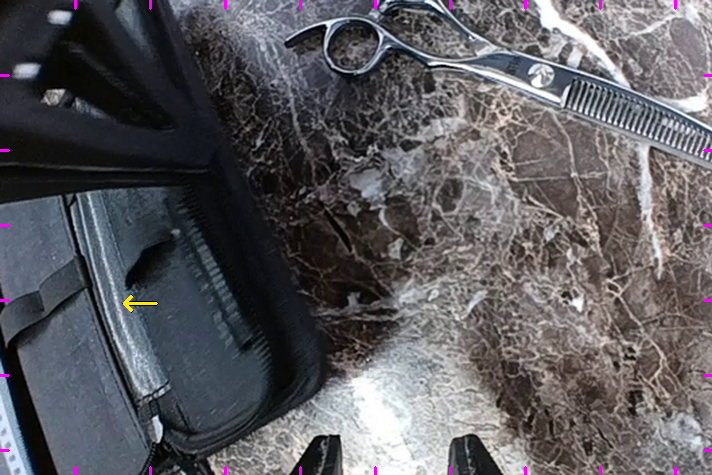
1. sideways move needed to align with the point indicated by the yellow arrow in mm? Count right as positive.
-121
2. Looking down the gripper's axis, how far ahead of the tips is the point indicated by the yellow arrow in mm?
83
